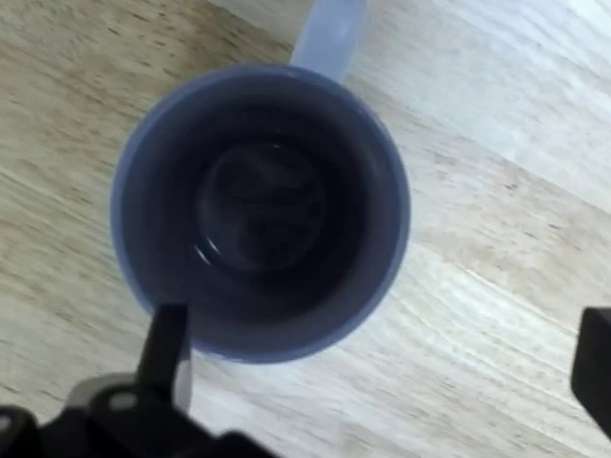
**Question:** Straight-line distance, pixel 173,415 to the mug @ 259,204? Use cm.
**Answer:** 21.9 centimeters

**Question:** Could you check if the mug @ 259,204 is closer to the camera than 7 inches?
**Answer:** no

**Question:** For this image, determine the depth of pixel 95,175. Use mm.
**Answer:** 323 millimeters

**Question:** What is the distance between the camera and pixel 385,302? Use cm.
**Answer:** 33.3 centimeters

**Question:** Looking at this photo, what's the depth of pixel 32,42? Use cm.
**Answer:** 31.8 centimeters

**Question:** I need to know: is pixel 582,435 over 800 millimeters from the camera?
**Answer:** no

